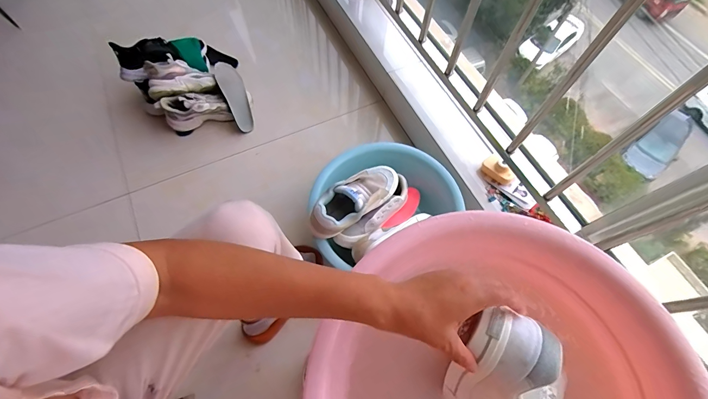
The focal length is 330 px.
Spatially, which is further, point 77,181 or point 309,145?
point 77,181

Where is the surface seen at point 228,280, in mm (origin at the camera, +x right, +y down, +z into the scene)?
(-112, 73, 294)

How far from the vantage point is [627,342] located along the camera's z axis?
434 millimetres

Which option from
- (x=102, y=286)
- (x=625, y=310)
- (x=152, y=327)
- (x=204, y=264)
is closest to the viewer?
(x=102, y=286)

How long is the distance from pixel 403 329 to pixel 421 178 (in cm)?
69.8

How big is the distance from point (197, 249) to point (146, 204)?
76.9 cm

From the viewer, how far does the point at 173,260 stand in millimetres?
293

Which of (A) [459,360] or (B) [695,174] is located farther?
(B) [695,174]

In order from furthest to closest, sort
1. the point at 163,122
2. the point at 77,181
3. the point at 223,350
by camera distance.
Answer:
the point at 77,181 > the point at 163,122 > the point at 223,350

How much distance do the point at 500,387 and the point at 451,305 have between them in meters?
0.115

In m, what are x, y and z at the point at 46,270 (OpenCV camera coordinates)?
(-0.201, 0.046, 0.215)

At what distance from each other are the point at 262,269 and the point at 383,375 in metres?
0.266

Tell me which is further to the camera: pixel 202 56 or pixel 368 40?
pixel 368 40

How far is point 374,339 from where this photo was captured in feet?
1.527

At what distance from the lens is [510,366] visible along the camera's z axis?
0.322 m

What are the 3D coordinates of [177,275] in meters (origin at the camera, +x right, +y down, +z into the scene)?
(-0.156, 0.067, 0.291)

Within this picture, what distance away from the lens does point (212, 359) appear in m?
0.727

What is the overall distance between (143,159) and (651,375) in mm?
1242

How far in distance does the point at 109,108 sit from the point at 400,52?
3.259ft

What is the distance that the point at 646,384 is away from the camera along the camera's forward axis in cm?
41.3

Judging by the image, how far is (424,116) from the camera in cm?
93.7

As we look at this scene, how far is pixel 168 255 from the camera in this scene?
29.3 cm

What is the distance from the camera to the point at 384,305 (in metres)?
0.306
